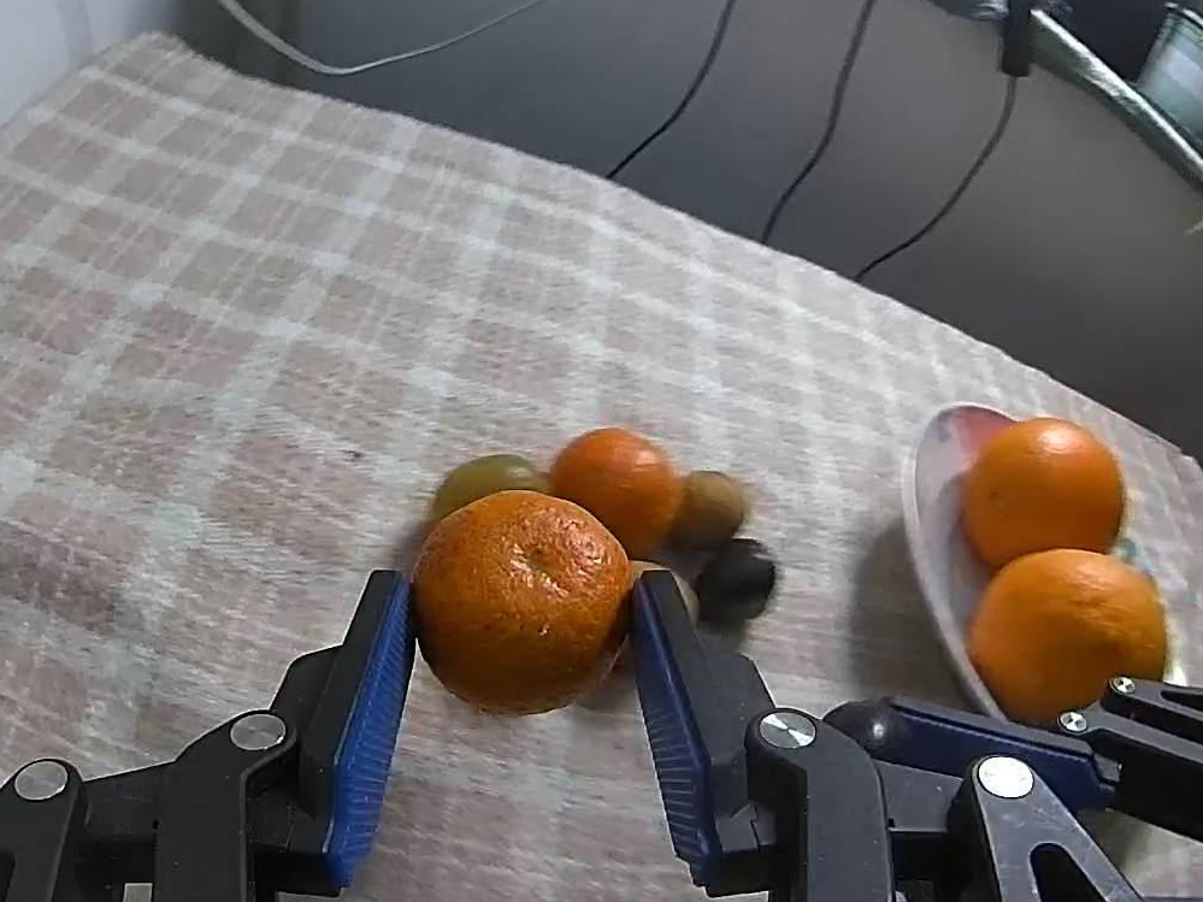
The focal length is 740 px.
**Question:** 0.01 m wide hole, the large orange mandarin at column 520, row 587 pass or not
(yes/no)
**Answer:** No

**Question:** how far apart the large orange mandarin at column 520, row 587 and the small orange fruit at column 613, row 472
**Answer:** 0.08 m

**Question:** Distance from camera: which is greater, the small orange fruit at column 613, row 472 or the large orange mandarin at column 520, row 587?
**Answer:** The small orange fruit

